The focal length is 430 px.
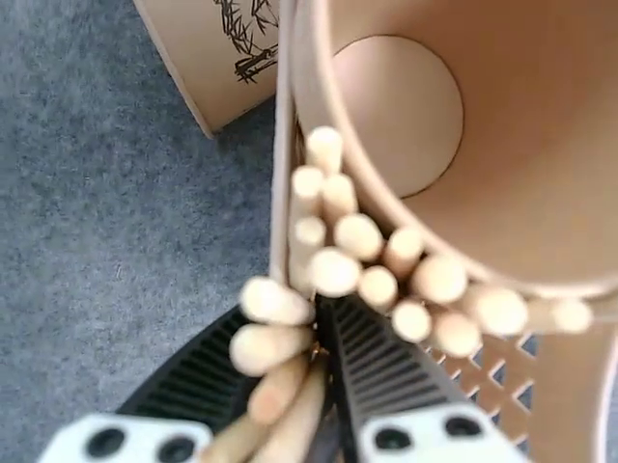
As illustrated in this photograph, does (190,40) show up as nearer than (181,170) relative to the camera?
Yes

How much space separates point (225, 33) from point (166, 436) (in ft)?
0.487

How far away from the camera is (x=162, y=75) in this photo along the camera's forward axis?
21.3 cm

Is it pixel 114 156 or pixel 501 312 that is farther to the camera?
pixel 114 156

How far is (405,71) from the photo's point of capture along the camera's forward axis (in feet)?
0.673

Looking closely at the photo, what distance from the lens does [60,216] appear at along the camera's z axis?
22.8 centimetres

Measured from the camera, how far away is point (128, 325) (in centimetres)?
23.7

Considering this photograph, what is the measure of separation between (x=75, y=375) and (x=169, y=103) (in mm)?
158

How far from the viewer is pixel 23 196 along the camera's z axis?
22.6 cm

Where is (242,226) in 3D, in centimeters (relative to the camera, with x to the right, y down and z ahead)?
(-3.3, -0.2, 22.6)

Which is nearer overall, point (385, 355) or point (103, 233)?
point (385, 355)

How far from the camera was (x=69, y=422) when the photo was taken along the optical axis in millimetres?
249

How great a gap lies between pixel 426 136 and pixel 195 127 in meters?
0.113

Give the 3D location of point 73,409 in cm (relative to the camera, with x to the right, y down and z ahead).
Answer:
(-13.2, 10.2, 24.8)

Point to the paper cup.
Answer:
(483,174)

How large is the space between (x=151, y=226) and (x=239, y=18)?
113 millimetres

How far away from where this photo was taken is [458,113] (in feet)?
0.678

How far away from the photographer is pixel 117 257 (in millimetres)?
231
